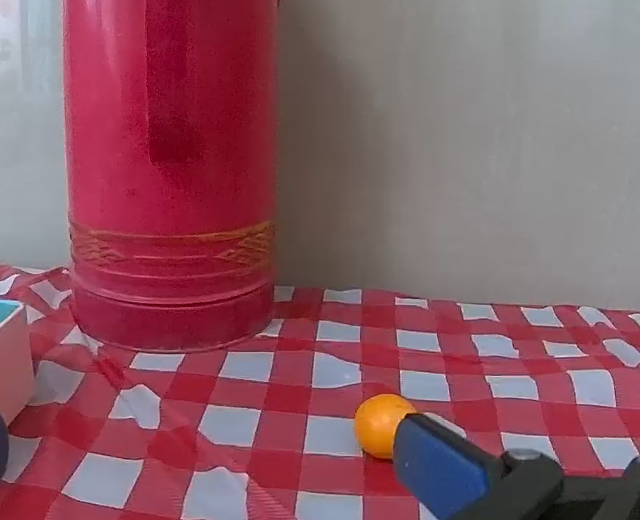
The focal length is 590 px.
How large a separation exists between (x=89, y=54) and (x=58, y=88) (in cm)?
17.6

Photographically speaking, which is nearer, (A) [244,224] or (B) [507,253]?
(A) [244,224]

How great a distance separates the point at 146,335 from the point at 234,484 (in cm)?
14.0

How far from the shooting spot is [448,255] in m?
0.495

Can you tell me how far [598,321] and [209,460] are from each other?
1.117 ft

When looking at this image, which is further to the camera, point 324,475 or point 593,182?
point 593,182

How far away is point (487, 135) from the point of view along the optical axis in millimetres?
466

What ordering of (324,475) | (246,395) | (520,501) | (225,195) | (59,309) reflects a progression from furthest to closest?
1. (59,309)
2. (225,195)
3. (246,395)
4. (324,475)
5. (520,501)

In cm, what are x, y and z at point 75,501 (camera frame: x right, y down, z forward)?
(-10.3, 10.6, 23.0)

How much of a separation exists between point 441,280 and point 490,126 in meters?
0.133

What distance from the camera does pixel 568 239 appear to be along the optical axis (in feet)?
1.595

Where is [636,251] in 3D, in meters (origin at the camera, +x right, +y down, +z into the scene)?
(0.287, -0.009, 0.485)

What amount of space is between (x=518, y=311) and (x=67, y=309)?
1.150 ft

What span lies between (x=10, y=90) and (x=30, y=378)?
308 mm

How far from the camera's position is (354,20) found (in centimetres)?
44.4

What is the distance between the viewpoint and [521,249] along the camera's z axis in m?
0.490

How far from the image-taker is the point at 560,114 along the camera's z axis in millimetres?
457

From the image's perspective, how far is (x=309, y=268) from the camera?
502 millimetres

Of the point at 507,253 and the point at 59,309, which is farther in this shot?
the point at 507,253

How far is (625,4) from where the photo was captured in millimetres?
425

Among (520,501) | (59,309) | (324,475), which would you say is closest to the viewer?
(520,501)

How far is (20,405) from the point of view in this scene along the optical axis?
0.922 feet

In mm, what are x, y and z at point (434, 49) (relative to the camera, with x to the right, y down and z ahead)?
(95, -164, 448)
